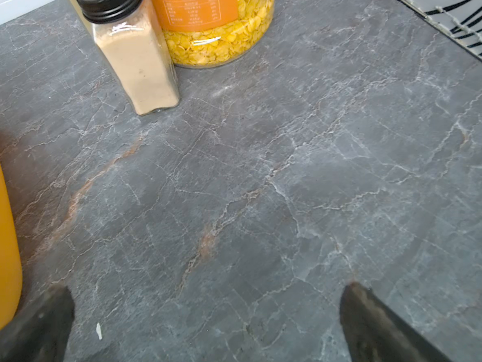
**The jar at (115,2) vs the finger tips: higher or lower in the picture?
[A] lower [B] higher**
[B]

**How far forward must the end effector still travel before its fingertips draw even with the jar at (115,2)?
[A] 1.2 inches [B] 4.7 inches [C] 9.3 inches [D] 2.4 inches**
[B]

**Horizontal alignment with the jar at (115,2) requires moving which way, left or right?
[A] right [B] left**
[B]

